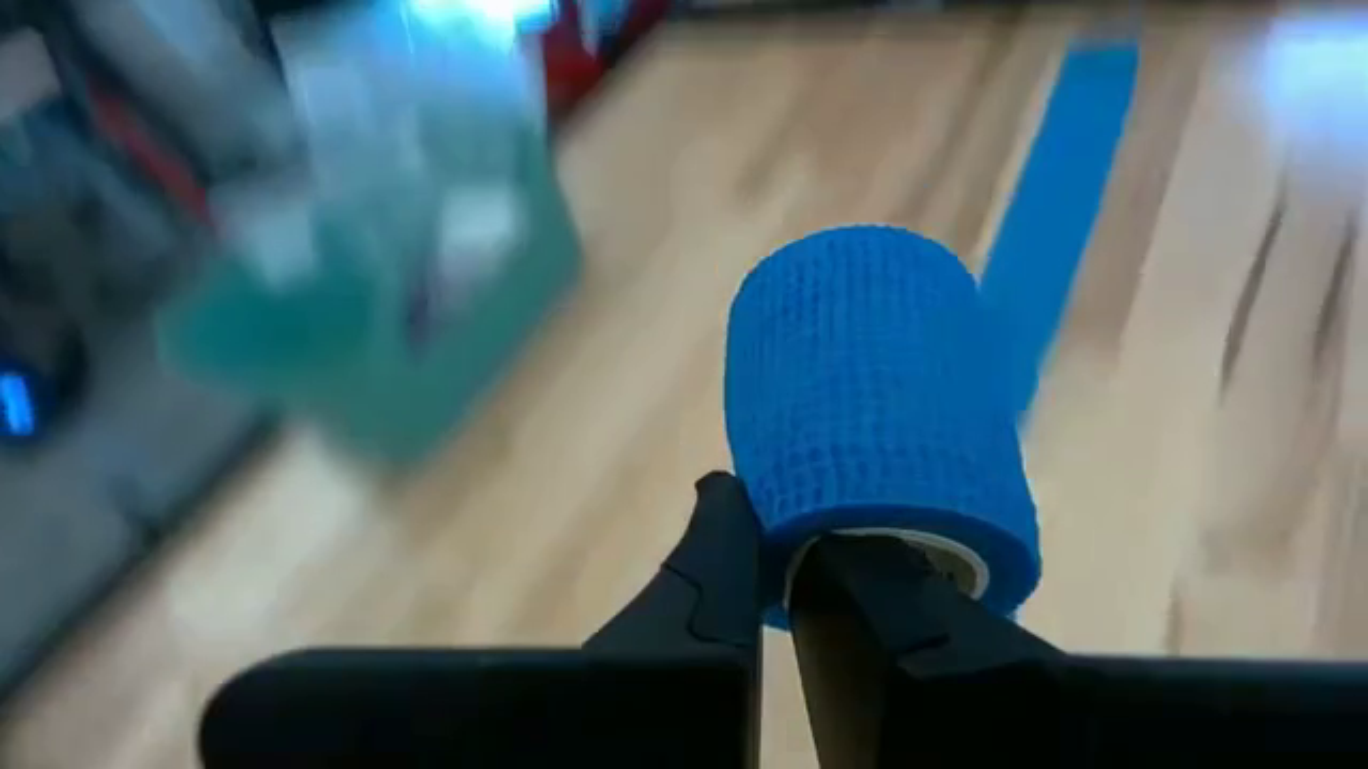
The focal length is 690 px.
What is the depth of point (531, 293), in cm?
51.5
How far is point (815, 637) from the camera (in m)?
0.078
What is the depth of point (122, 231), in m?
2.979
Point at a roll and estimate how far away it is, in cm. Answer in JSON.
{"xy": [871, 415], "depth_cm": 9.2}
